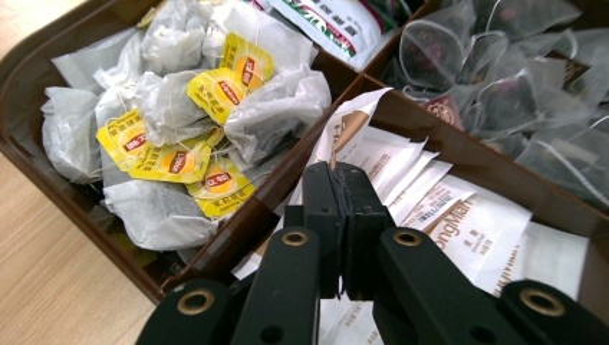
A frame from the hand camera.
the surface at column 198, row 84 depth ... 15 centimetres
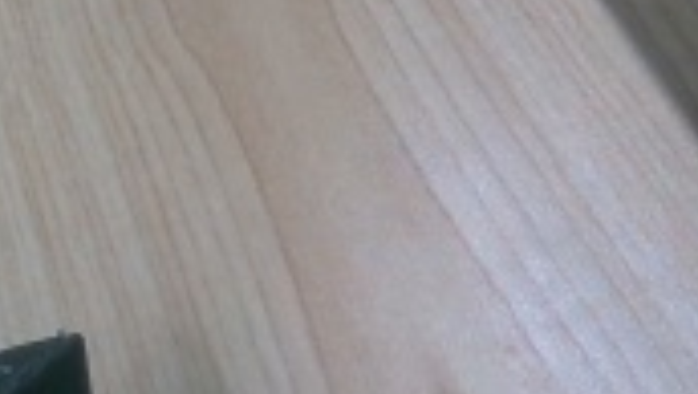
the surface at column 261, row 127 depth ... 13 centimetres
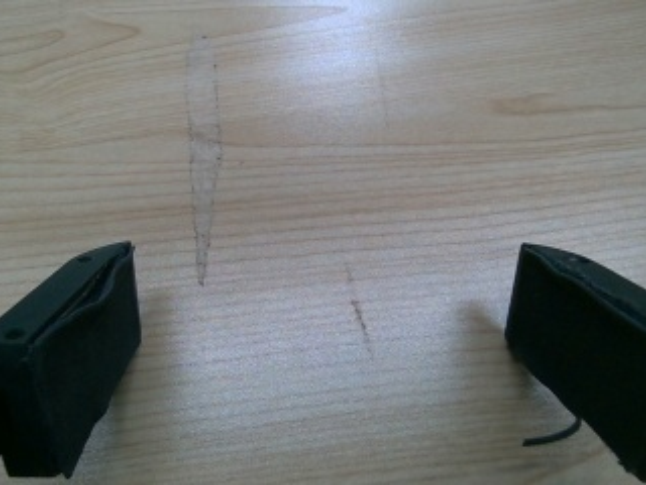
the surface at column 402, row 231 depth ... 12 centimetres
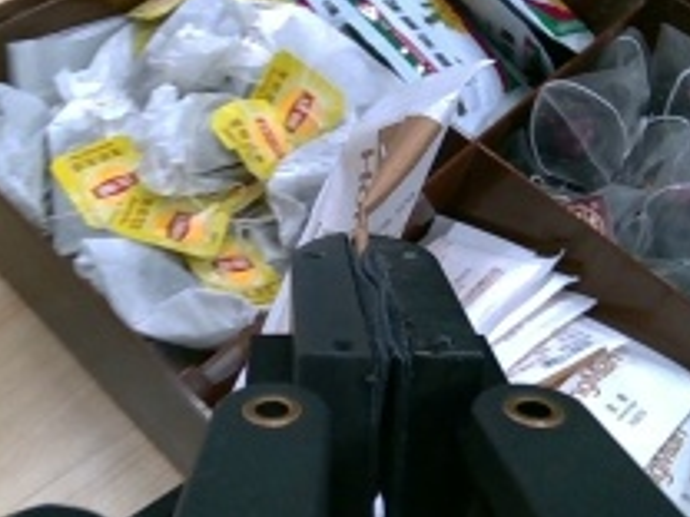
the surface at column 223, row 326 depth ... 18 centimetres
